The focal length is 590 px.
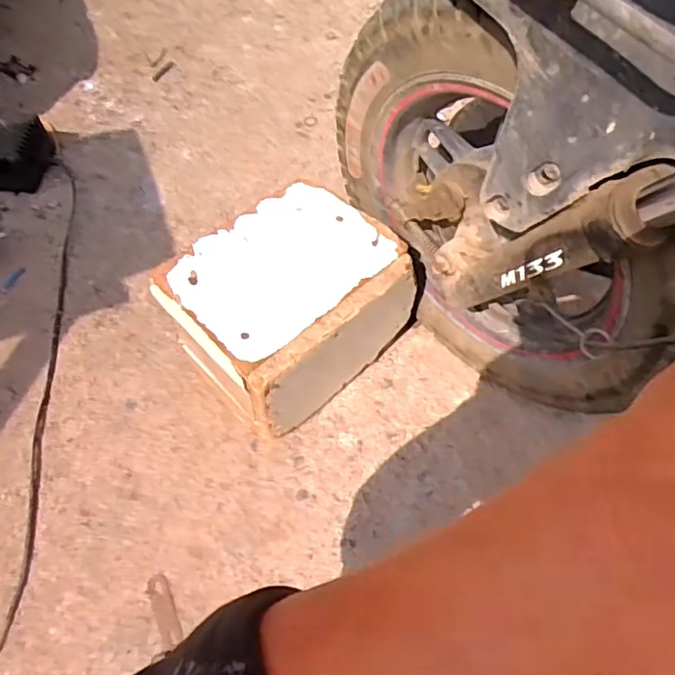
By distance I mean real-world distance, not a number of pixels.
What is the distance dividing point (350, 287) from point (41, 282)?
392 mm

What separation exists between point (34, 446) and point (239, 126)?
51.8cm

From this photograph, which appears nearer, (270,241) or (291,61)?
(270,241)

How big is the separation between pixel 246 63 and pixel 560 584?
96.3 cm

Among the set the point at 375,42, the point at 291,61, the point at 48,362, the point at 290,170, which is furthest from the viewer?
the point at 291,61

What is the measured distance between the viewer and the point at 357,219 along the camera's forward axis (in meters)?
0.579

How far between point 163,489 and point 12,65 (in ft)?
2.404

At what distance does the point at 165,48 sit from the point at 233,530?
76.2 centimetres

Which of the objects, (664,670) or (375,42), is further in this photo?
(375,42)

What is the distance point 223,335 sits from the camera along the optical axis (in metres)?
0.508

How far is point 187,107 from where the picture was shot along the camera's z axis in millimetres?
885

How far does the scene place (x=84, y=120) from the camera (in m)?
0.854

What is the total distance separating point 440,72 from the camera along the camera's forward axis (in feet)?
1.413

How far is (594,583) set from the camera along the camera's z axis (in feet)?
0.361

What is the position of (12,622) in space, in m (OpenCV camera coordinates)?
(-0.280, 0.246, 0.513)

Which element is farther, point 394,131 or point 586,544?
point 394,131

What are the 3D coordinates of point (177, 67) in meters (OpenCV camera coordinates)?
(-0.249, -0.419, 0.923)

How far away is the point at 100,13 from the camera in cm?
100.3

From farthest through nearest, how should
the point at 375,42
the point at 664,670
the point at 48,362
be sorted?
1. the point at 48,362
2. the point at 375,42
3. the point at 664,670

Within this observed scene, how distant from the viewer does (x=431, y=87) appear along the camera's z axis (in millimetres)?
455

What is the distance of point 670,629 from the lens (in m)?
0.104

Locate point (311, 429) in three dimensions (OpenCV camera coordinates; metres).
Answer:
(-0.028, 0.096, 0.620)

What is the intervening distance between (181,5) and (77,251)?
1.747ft
